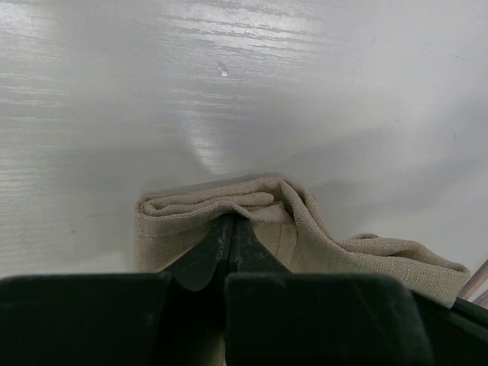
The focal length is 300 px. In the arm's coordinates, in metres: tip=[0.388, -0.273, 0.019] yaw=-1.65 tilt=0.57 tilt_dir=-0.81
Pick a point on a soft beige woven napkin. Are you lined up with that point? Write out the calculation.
Soft beige woven napkin: at (171, 223)
Spot straight below the gripper: (230, 214)
Error right in the image ≈ -0.031 m
Error up in the image ≈ 0.010 m, after correcting for the viewing angle (in raw pixels, the point is below the landing spot)
Image right, in the arm's axes = (cos(yaw), sin(yaw)) = (cos(-1.65), sin(-1.65)) = (-0.079, -0.997)
Image up, in the arm's axes = (-sin(yaw), cos(yaw)) = (0.997, -0.079)
Move = error right · image right + error up · image up = -0.031 · (-0.079, -0.997) + 0.010 · (0.997, -0.079) = (0.012, 0.030) m
New position = tip + move = (0.388, -0.273) + (0.012, 0.030) = (0.400, -0.243) m
Length of the move = √(0.012² + 0.030²) = 0.032 m
Lined up (within 0.02 m)? 0.032 ≥ 0.02, so no
